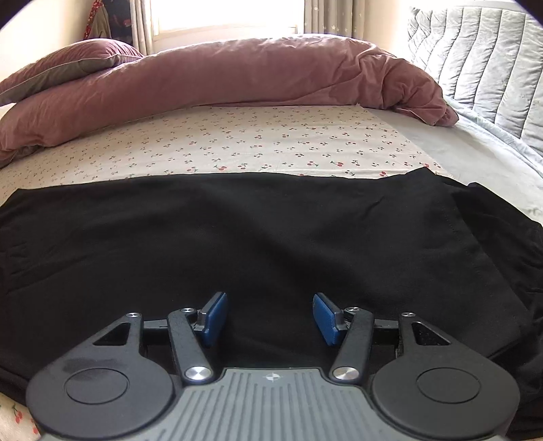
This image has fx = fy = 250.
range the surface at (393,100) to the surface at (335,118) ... 27.4 centimetres
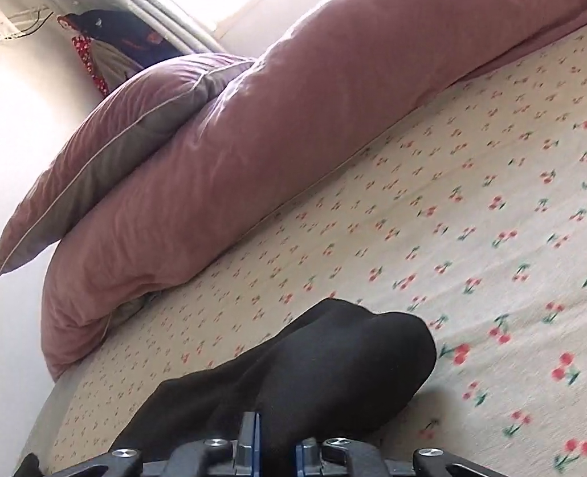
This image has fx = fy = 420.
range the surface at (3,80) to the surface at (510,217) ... 219.5 centimetres
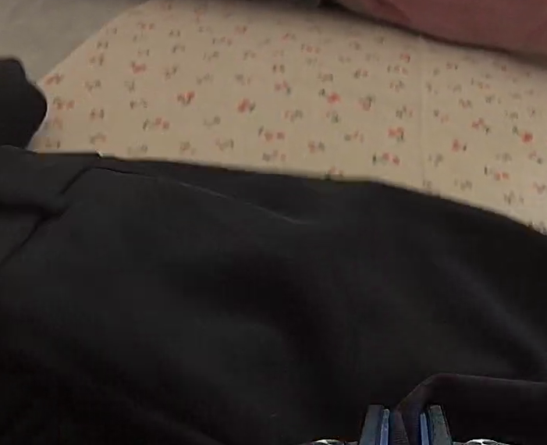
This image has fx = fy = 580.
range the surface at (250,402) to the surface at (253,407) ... 0.2 centimetres
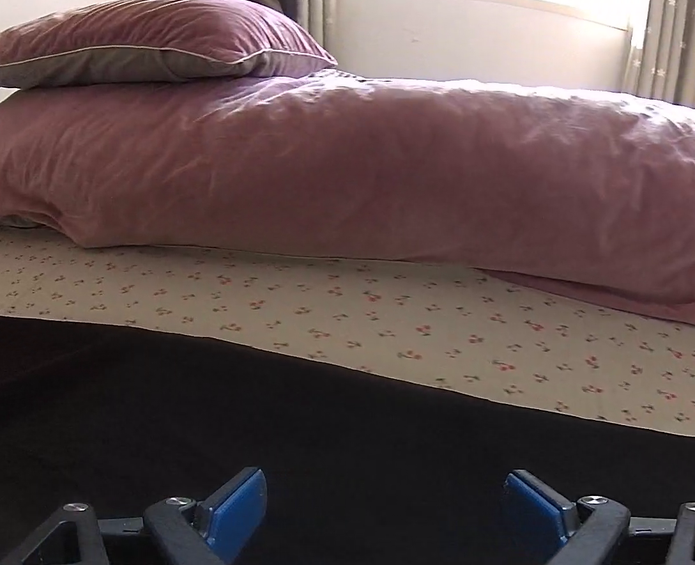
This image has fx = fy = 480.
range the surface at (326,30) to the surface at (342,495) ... 227.3 centimetres
